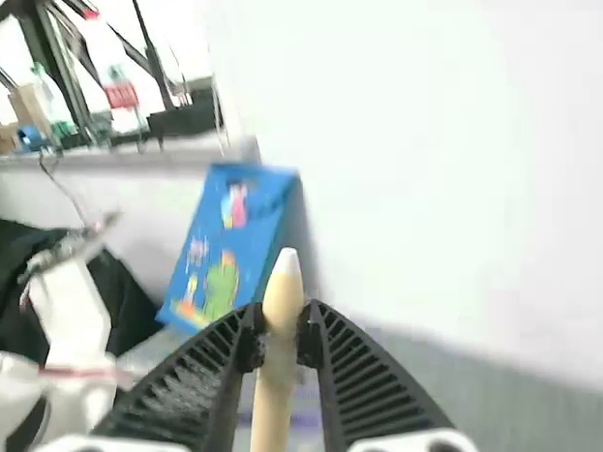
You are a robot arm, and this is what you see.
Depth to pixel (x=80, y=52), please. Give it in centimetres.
around 125.8 centimetres

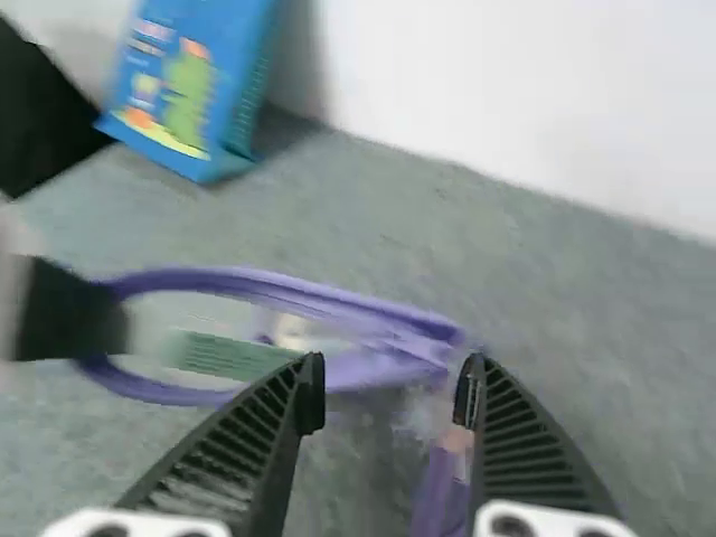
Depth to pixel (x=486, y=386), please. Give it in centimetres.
around 11.2 centimetres

